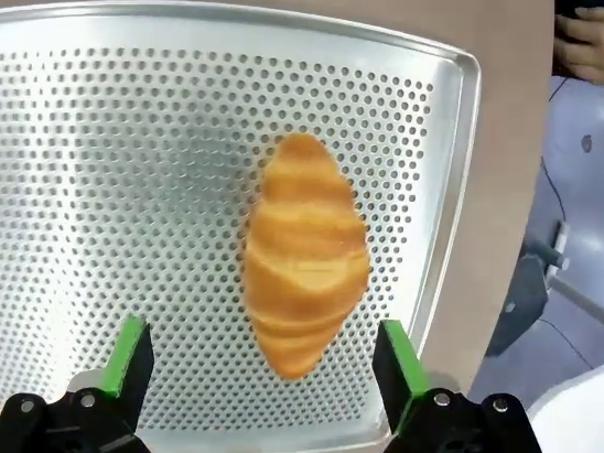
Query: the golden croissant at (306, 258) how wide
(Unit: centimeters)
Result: 6.4 centimeters
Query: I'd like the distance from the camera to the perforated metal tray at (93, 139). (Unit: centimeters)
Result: 20.1 centimeters
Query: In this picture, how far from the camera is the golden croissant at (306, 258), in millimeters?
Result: 188 millimeters
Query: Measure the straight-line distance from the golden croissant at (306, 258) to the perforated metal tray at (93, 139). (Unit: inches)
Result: 5.1 inches
